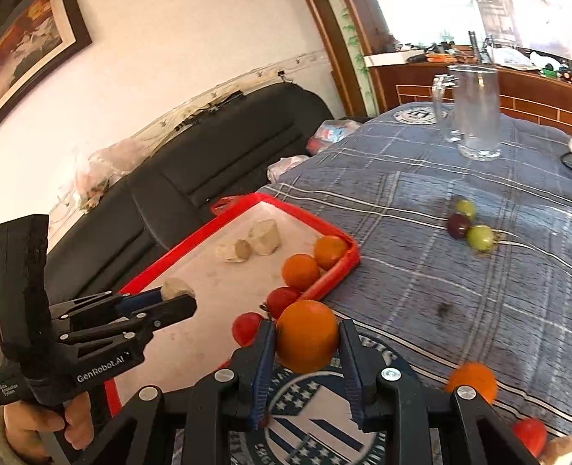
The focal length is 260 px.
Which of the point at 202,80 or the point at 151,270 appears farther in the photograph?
the point at 202,80

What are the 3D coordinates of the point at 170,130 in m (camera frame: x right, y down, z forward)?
(-0.560, -0.504, 1.089)

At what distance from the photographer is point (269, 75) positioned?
129.8 cm

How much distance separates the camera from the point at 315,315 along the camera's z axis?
0.11m

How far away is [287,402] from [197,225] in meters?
0.90

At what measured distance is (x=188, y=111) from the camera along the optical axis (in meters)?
1.12

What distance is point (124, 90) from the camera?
35.18 inches

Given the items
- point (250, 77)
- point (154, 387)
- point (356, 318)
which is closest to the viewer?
point (154, 387)

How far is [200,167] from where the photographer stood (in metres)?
1.00

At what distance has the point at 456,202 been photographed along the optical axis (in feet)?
0.82

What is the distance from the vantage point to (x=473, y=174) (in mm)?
290

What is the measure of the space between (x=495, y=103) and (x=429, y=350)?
361mm

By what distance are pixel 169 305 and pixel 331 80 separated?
1.78 m

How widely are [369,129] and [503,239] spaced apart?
39.1cm

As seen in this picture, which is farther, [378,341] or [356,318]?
[356,318]

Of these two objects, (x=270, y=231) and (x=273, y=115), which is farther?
(x=273, y=115)

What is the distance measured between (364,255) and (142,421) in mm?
240

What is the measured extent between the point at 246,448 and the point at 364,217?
0.27 m

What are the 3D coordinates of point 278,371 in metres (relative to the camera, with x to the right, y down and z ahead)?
(-0.008, 0.114, 0.190)

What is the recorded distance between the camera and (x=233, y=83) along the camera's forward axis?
3.943 ft

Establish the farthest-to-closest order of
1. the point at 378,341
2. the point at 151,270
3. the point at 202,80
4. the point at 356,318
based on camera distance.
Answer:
the point at 202,80 > the point at 151,270 > the point at 356,318 > the point at 378,341

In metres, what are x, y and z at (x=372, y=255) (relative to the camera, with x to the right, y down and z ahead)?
(0.088, 0.023, 0.251)

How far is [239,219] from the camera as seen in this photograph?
1.220 feet
